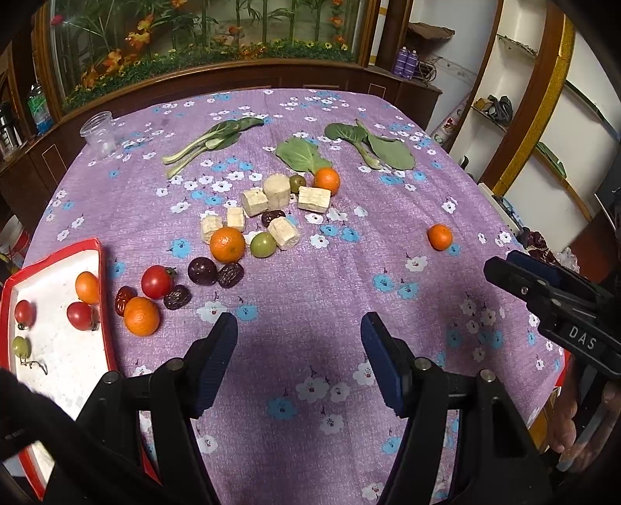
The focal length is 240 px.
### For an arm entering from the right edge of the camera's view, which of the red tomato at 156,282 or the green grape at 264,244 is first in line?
the green grape

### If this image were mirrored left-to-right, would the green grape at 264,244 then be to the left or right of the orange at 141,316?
left

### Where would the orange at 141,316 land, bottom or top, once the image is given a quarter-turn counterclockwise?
bottom

